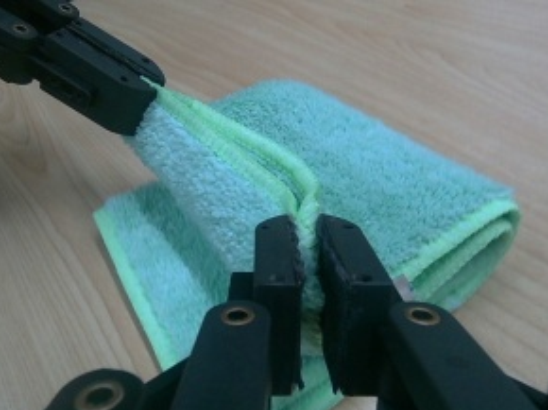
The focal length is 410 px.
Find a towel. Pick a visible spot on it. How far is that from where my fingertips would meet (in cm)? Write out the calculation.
Where the fingertips would meet: pixel (302, 250), depth ~ 11.2 cm
Towel: pixel (274, 152), depth ~ 12.9 cm
Ahead = object depth - fingertip depth = 12.9 - 11.2 = 1.7 cm
Right of the fingertips ~ -0.7 cm
Down from the fingertips ~ -3.0 cm
Distance = sqrt(ahead**2 + right**2 + down**2) = sqrt(1.7**2 + (-0.7)**2 + (-3.0)**2) = 3.5 cm
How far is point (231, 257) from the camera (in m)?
0.107
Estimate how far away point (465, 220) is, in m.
0.110
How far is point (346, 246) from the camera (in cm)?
8.5
